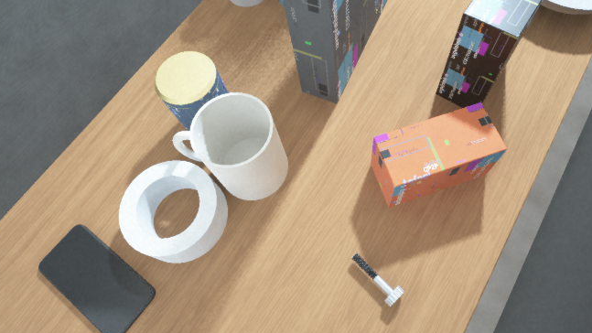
Less than 65 centimeters between the lens and the phone at pixel [97, 282]? Answer yes or no.
Answer: yes
What's the difference between how far point [113, 104] is and how far point [337, 283] is from the camera, in centimetres? Answer in a sentence.
Answer: Relative to the camera, point [113, 104] is deeper than point [337, 283] by 13.3 centimeters.
I'd like the distance from the camera to the bolt at pixel [379, 281]. Measure in centimetres. Answer in a sentence.
Answer: The estimated depth of the bolt at pixel [379, 281] from the camera is 46.8 centimeters.
From this vantage point, how far off is the box at pixel [435, 154], in centimetres? Answer in a sentence.
Answer: The z-distance from the camera to the box at pixel [435, 154] is 44.6 centimeters.
Find the depth of point [57, 281]. Measure in centimetres. Answer in a sentence.
Answer: Point [57, 281] is at a depth of 52.6 centimeters.
Which of point [487, 318] and point [37, 245] is at the greater distance from the camera? Answer in a sentence.
Answer: Of the pair point [487, 318] and point [37, 245], the one farther out is point [487, 318].
